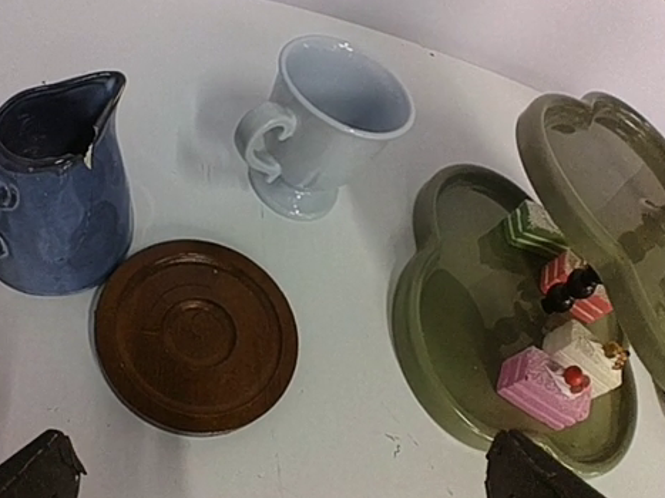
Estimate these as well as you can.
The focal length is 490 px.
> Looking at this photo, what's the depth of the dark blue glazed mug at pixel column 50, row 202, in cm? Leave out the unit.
18.4
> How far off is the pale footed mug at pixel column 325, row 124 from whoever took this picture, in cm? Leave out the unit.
24.4
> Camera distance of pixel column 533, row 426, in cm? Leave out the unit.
31.0
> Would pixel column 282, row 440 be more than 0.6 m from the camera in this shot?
no
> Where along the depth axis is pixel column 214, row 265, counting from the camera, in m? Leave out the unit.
0.268
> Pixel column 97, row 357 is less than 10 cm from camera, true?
no
